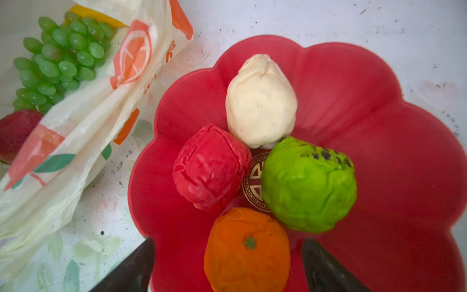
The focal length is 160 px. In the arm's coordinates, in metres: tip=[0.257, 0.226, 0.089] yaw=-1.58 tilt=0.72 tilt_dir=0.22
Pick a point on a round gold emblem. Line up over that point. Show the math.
Round gold emblem: at (253, 182)
Going straight down, the gripper lands at: (233, 239)
Gap right in the image ≈ 0.014 m
Gap up in the image ≈ 0.041 m
Image right, in the arm's axes = (cos(yaw), sin(yaw)) = (cos(-1.58), sin(-1.58)) = (-0.009, -1.000)
Image up, in the arm's axes = (-sin(yaw), cos(yaw)) = (1.000, -0.009)
Move = gap right · image right + gap up · image up = 0.014 · (-0.009, -1.000) + 0.041 · (1.000, -0.009) = (0.041, -0.014) m
New position = tip + move = (0.257, 0.226) + (0.041, -0.014) = (0.298, 0.212) m
Length of the move = √(0.041² + (-0.014)²) = 0.043 m
Lined up already (within 0.02 m)? 0.043 ≥ 0.02, so no
